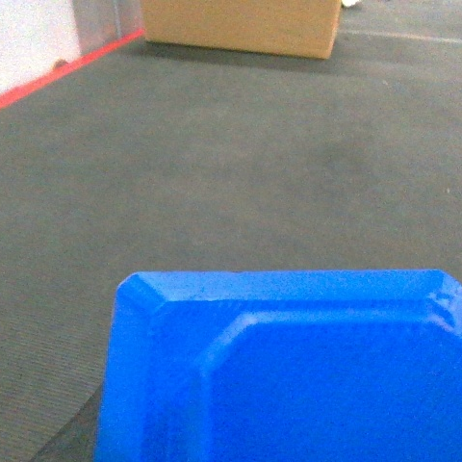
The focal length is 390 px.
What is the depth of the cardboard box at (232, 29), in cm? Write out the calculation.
Physical size ≈ 45.4 cm
Edges: (145, 29), (336, 29)
Apparent size = 336 - 145 = 191 px
Distance = focal length · physical size / apparent size = 390 · 45.4 / 191 = 92.7 cm
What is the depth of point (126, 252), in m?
0.355
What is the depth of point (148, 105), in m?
0.647
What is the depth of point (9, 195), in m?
0.423
